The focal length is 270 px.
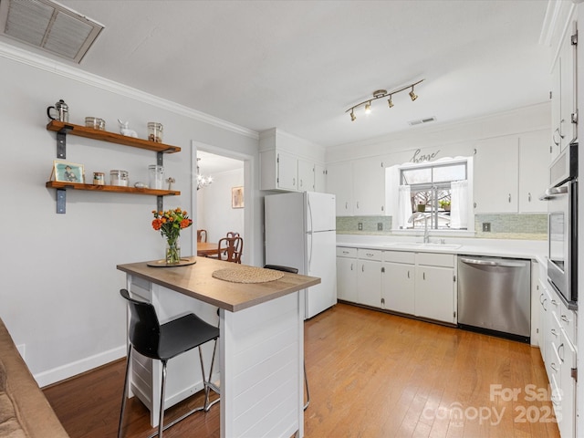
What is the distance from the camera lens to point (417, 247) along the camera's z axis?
3412 millimetres

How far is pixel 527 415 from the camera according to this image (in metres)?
1.76

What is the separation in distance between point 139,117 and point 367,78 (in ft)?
7.04

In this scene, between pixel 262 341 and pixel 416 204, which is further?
pixel 416 204

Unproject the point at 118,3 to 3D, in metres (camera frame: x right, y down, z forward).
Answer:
(-0.98, -1.22, 1.55)

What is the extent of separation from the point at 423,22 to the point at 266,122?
2075 mm

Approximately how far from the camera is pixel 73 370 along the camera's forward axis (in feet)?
7.23

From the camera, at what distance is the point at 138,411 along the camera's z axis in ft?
5.95

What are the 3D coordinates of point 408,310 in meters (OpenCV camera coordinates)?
(1.44, 1.13, 3.40)

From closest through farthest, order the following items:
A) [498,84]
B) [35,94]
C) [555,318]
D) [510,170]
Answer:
[555,318]
[35,94]
[498,84]
[510,170]

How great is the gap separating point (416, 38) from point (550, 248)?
164 cm

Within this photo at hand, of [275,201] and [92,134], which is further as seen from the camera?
[275,201]

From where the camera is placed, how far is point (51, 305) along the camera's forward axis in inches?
83.7

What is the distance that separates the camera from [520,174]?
3.08m

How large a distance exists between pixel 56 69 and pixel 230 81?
1317 millimetres

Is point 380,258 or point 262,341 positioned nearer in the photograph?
point 262,341

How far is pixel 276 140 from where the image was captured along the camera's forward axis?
145 inches

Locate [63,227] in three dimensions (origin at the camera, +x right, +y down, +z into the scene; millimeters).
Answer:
(-1811, 69, 2178)

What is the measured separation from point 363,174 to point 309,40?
260 cm

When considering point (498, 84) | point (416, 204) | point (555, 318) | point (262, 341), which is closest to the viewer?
point (262, 341)

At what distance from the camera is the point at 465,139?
342cm

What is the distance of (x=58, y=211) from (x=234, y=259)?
360 cm

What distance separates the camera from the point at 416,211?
13.2 feet
